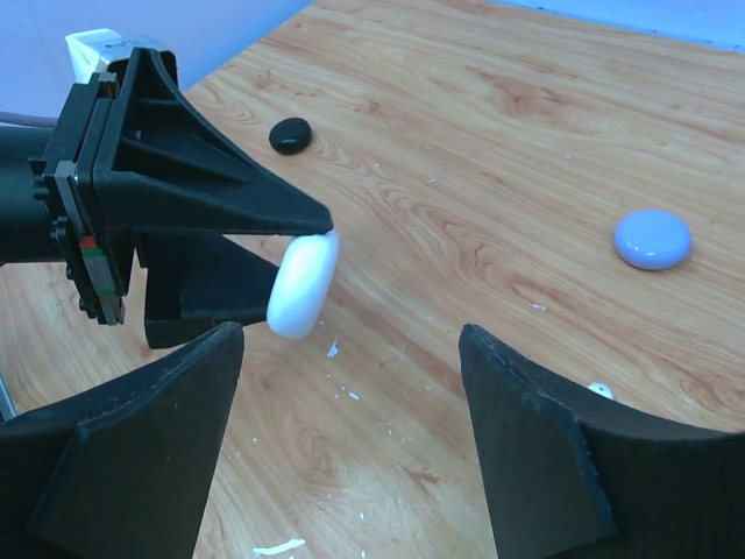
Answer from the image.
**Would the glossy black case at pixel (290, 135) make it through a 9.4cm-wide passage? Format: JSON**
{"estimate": true}

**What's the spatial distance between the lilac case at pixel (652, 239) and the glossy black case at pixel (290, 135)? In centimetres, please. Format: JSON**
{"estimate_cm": 36.3}

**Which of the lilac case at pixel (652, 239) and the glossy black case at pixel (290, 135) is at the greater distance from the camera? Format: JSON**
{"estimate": "glossy black case"}

